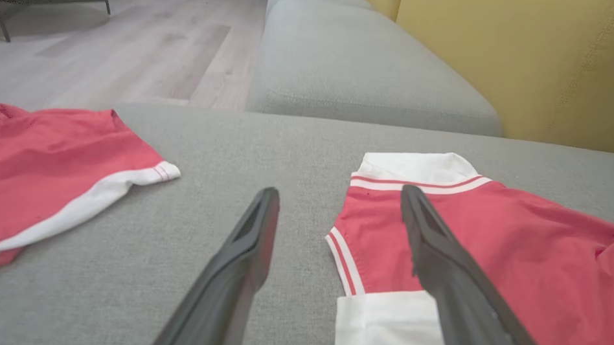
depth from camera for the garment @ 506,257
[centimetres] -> 23.8 cm
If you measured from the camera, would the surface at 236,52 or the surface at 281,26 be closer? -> the surface at 281,26
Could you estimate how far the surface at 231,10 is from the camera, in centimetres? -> 269.4 cm
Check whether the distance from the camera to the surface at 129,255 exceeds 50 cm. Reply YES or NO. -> NO
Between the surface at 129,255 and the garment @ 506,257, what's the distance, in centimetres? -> 28.8 cm
